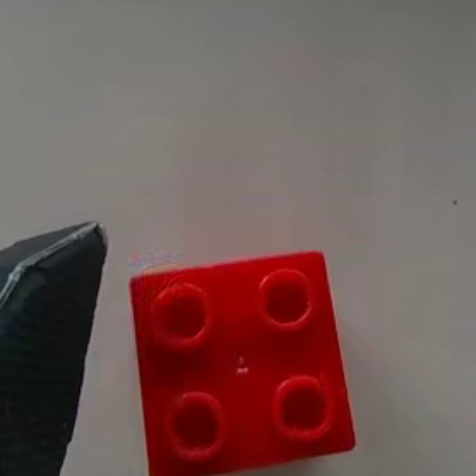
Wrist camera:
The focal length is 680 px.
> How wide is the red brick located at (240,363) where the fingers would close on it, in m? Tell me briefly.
For the red brick located at (240,363), the width is 0.029 metres.
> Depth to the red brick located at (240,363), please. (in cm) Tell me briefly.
The red brick located at (240,363) lies at roughly 9.8 centimetres from the camera.
